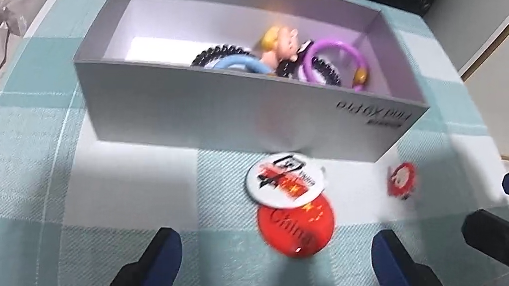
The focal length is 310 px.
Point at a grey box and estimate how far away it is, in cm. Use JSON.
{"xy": [144, 92], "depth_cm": 12.8}
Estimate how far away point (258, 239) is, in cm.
15.6
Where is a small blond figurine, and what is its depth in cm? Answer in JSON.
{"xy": [279, 46], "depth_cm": 19.9}
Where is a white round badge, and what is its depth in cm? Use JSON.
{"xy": [285, 180], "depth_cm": 16.3}
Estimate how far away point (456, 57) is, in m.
0.44
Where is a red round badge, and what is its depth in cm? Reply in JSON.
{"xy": [299, 232], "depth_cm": 15.7}
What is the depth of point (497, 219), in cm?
11.0
